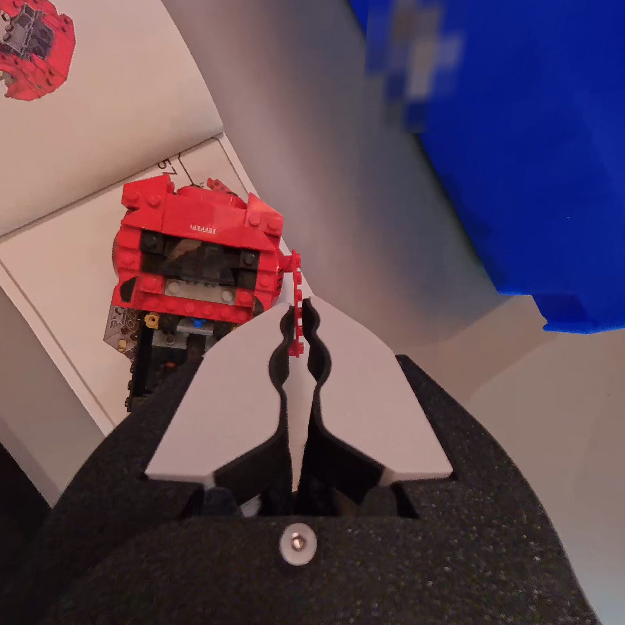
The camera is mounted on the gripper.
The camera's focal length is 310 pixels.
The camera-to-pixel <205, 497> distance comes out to 2.3 in.
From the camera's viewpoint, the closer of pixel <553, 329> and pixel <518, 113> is pixel <518, 113>.
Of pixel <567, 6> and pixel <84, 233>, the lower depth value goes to pixel <567, 6>.
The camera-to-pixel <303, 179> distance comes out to 6.8 in.
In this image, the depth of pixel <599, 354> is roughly 8.3 in.
